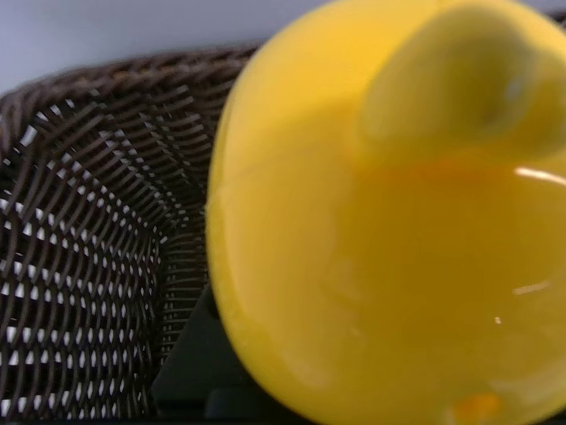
Input: I want to know how far the spot at (56, 324) is from the camera.
Output: 16.0 cm
Input: Say how far the spot at (53, 255) is from the spot at (95, 356).
Output: 4.9 cm
Input: Depth to the spot at (105, 311), please.
Output: 18.6 cm
Input: Camera-to-spot at (95, 356) range?
Output: 17.5 cm
Input: Report the point-to-point distance between the spot at (56, 324) and the spot at (228, 43).
Output: 13.4 cm
Input: More than 10 cm between the camera and the spot at (228, 43)? Answer yes or no.
Output: yes
Input: How far is the spot at (244, 35) from the spot at (105, 311)?
Output: 14.0 cm
Input: What depth does the camera see the spot at (244, 35) at?
Output: 15.7 cm
